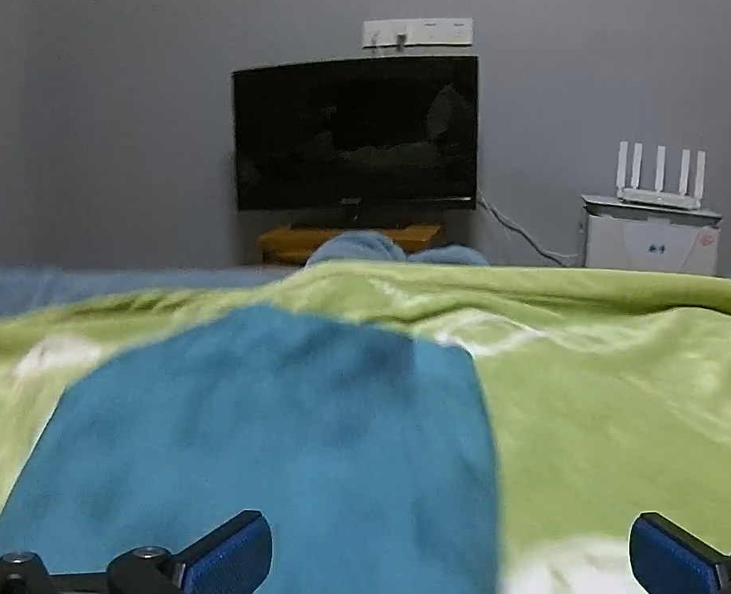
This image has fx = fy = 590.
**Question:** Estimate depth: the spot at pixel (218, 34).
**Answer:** 2.08 m

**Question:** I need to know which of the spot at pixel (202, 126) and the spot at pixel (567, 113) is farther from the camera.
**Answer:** the spot at pixel (202, 126)

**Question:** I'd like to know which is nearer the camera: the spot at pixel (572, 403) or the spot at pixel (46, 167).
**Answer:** the spot at pixel (572, 403)

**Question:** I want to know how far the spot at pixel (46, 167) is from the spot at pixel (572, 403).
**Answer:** 2.64 m

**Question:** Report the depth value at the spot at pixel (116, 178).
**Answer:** 2.32 m

